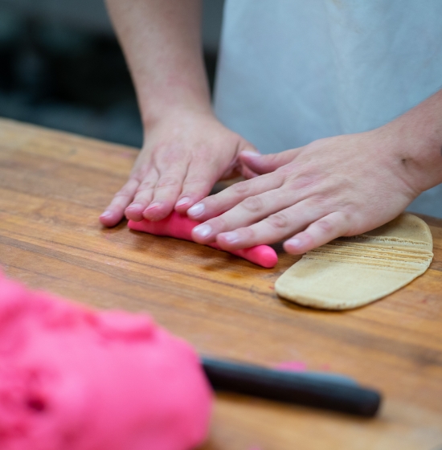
How wide does the dark knife handle measure in millimeters? A rough figure will do.

16 mm

What's farther from the viewpoint: the dark knife handle or the pink dough seen at column 186, row 234?

the pink dough

